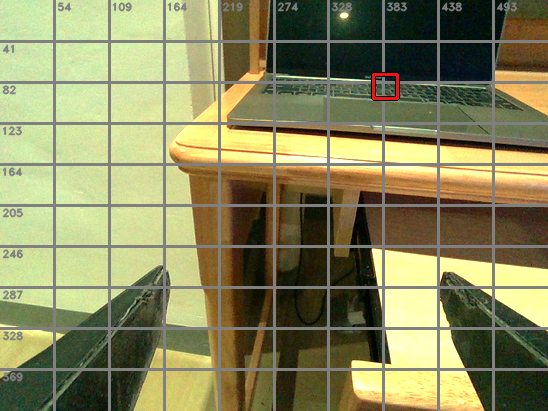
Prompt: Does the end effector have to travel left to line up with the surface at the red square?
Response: no

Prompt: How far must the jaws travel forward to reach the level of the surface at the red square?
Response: 40 centimetres

